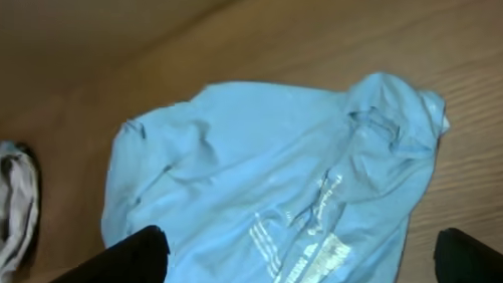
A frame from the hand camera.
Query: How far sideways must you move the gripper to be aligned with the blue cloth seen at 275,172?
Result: 4.1 cm to the left.
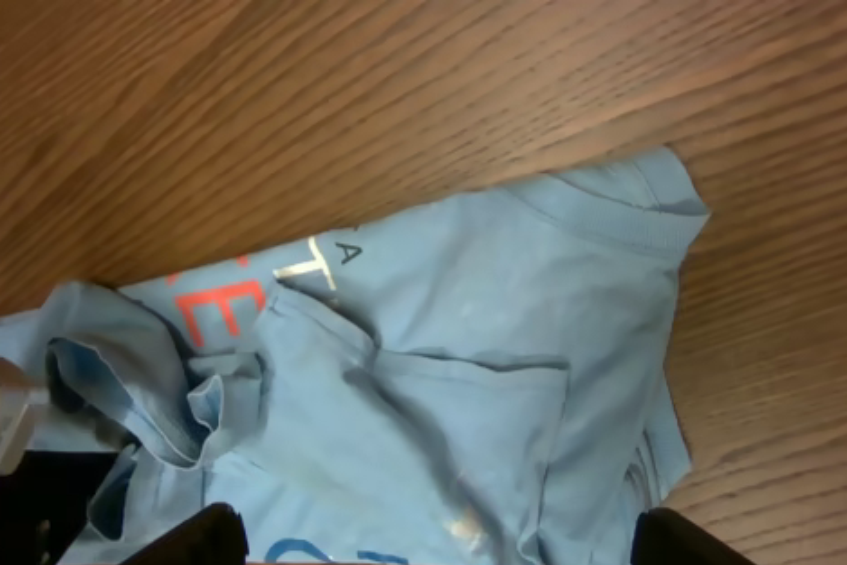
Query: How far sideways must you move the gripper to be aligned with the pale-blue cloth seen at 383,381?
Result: 2.8 cm to the left.
